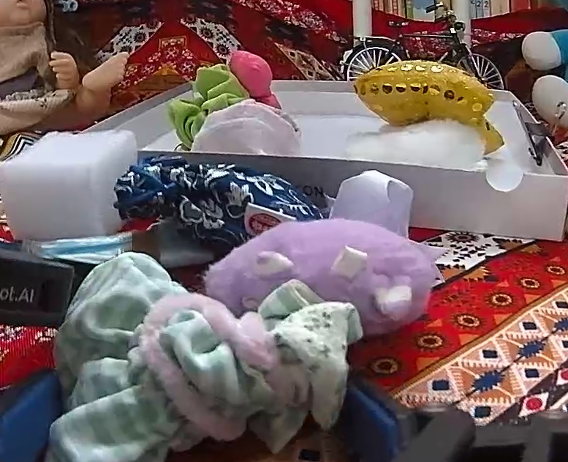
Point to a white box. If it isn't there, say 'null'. (444, 192)
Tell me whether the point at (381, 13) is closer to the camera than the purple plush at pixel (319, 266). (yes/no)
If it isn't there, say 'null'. No
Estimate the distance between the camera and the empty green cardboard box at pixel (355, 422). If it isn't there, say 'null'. null
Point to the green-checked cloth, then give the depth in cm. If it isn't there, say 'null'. (189, 373), 11.7 centimetres
